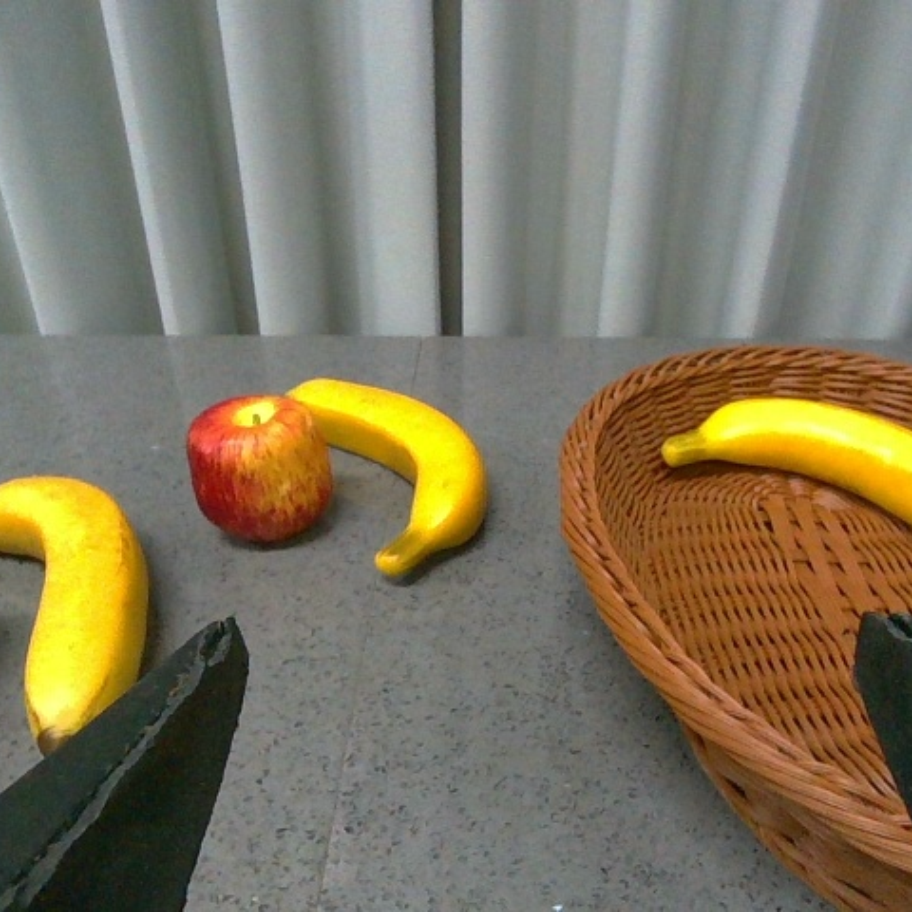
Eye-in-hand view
Q1. Align with the banana at pixel [865, 468]: left or right?
A1. right

Q2. How far in front of the end effector tip, along its axis, is the banana at pixel [865, 468] in inches?
A2. roughly 10 in

